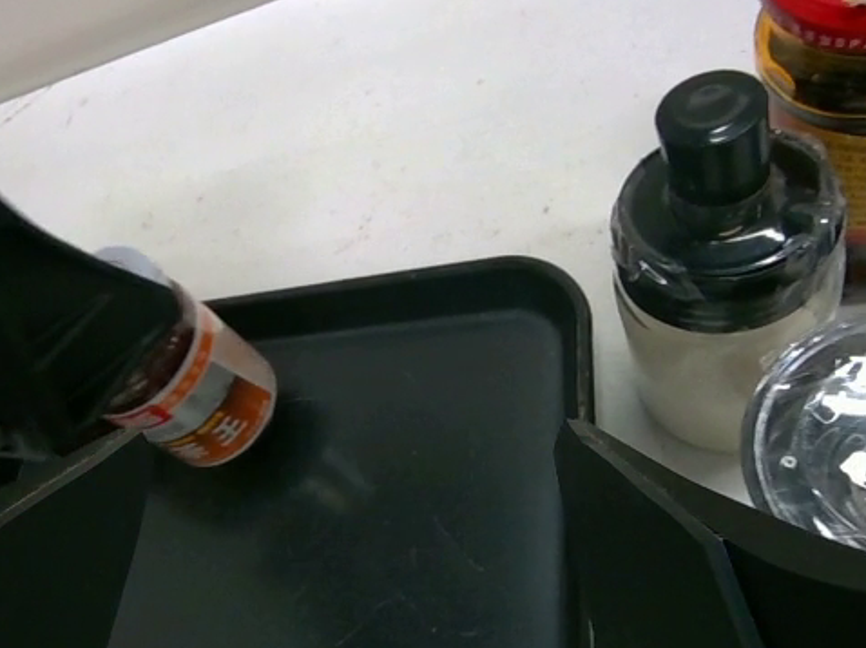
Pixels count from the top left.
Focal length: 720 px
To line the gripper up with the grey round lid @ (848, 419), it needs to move 9 cm to the right.
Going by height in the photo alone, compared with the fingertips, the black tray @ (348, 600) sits lower.
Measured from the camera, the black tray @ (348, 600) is 30 cm away.
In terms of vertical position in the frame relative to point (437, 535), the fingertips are further up.
